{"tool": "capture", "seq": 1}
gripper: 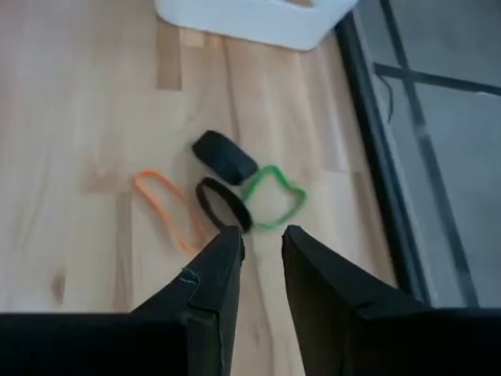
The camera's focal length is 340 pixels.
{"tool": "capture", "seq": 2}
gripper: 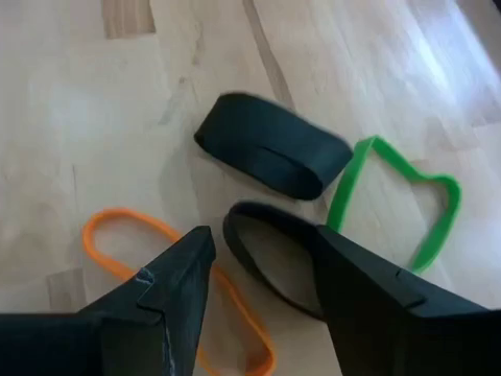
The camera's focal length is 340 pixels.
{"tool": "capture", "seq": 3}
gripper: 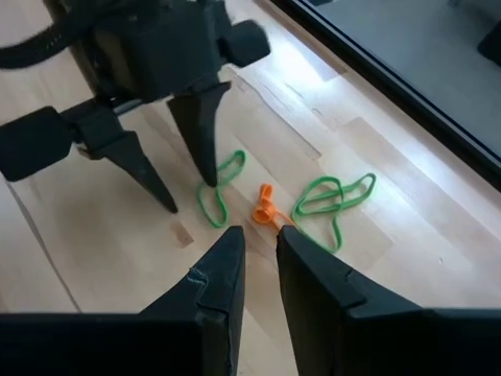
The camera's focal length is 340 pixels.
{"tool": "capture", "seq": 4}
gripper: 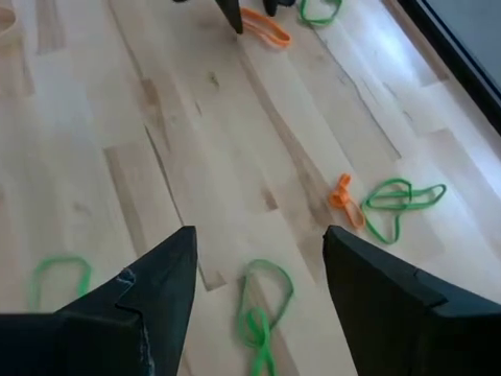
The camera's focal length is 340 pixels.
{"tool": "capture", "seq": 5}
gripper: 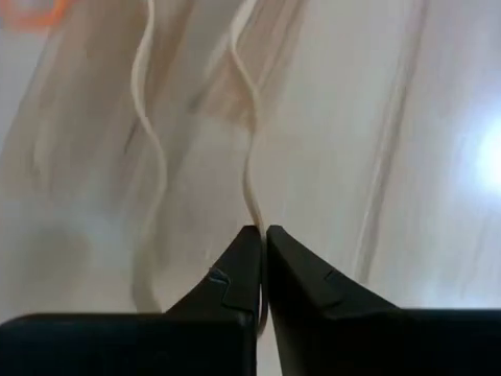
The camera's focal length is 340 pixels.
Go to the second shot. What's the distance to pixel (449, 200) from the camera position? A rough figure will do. Its depth is about 141 mm.
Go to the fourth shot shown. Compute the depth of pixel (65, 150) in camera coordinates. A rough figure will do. Maybe 301 mm.
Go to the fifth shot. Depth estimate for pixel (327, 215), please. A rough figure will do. Roughly 139 mm from the viewpoint.
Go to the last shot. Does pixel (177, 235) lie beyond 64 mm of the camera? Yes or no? yes
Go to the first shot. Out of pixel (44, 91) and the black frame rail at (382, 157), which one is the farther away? The black frame rail at (382, 157), by depth.
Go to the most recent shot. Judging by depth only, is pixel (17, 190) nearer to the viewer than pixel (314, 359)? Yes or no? no
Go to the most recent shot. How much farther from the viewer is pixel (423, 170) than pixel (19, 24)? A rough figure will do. The gap is 42 mm.
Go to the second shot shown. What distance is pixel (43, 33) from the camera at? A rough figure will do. Roughly 140 mm from the viewpoint.
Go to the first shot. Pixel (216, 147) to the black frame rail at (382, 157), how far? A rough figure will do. approx 169 mm
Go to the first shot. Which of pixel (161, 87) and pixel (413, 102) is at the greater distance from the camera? Pixel (413, 102) is the more distant one.
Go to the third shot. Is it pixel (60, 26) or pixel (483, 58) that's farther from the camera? Pixel (483, 58) lies farther out.
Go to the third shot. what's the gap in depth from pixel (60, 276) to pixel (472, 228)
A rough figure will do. Something like 92 mm.
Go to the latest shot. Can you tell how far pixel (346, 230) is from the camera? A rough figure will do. I'd say 141 mm.
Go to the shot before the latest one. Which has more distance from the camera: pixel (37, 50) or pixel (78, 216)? pixel (37, 50)
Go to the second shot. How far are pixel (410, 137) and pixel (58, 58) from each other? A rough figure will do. ~154 mm
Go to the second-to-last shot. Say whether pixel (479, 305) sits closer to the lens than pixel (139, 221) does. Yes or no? yes
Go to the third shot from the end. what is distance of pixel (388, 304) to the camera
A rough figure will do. I'd estimate 62 mm.
